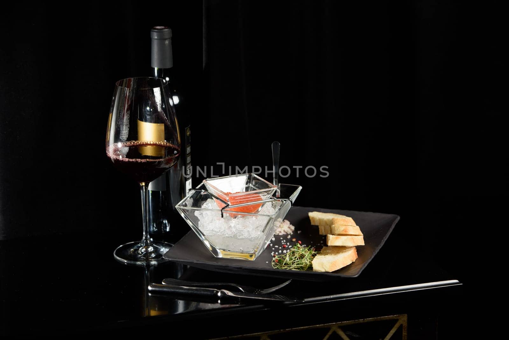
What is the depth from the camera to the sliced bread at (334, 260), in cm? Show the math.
Opposite edges: (313, 258), (357, 258)
Real size across the view ~ 5.8 cm
Apparent size = 357 - 313 = 44 px
Focal length ~ 1190 px
Depth = focal length * real size / apparent size = 1190 * 5.8 / 44 = 156.9 cm
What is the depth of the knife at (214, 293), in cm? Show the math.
Opposite edges: (148, 286), (300, 302)
Real size across the view ~ 20.1 cm
Apparent size = sqrt((300 - 148)**2 + (302 - 286)**2) = 153 px
Depth = focal length * real size / apparent size = 1190 * 20.1 / 153 = 156.3 cm
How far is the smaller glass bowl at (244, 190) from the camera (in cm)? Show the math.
Opposite edges: (205, 186), (277, 186)
Real size across the view ~ 10.3 cm
Apparent size = 277 - 205 = 72 px
Depth = focal length * real size / apparent size = 1190 * 10.3 / 72 = 170.2 cm
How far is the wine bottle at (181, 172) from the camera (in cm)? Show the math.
Opposite edges: (167, 27), (165, 239)
Real size across the view ~ 31.3 cm
Apparent size = sqrt((167 - 165)**2 + (239 - 27)**2) = 212 px
Depth = focal length * real size / apparent size = 1190 * 31.3 / 212 = 175.7 cm
